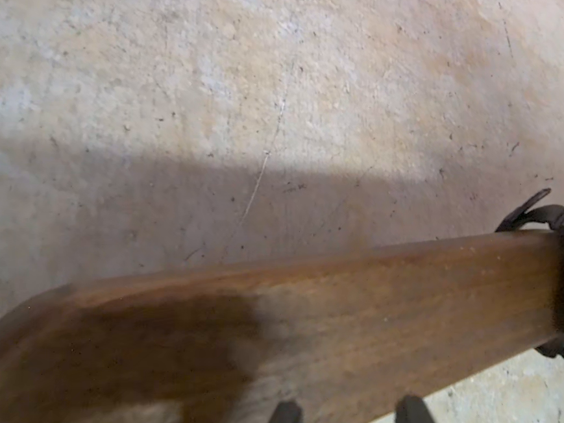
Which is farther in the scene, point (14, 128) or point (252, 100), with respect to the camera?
point (252, 100)

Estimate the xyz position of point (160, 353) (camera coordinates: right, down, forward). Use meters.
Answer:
(-0.023, 0.026, 0.095)

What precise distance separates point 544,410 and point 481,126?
206mm

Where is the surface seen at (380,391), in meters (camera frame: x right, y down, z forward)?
(0.030, 0.049, 0.129)

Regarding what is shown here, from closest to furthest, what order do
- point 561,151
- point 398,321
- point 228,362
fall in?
point 228,362
point 398,321
point 561,151

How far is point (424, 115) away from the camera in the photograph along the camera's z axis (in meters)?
0.307

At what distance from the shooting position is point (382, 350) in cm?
13.0

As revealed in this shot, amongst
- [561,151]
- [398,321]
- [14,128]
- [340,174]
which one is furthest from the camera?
[561,151]

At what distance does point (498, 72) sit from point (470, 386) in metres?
0.266

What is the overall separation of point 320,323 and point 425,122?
0.227m

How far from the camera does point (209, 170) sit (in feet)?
0.699

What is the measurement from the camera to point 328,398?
119 mm

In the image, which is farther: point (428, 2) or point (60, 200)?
point (428, 2)

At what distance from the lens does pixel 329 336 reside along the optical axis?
0.392 ft

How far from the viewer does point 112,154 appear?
0.633 ft

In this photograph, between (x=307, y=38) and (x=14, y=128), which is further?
(x=307, y=38)

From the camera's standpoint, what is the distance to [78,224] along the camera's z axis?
182 mm

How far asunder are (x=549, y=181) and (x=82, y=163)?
1.266 feet

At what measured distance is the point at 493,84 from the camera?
369mm

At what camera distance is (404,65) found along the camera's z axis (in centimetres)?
30.7

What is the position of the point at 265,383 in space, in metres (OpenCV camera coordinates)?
(-0.003, 0.037, 0.108)

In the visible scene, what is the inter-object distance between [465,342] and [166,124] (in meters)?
0.152

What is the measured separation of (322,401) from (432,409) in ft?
0.536
